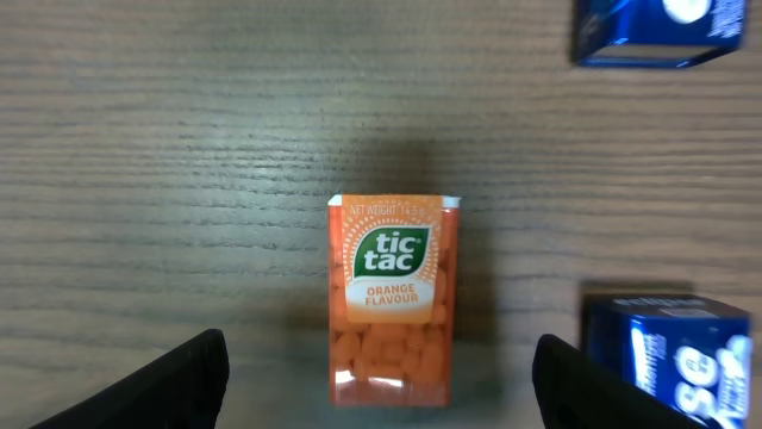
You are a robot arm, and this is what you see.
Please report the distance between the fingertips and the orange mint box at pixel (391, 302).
1.5 cm away.

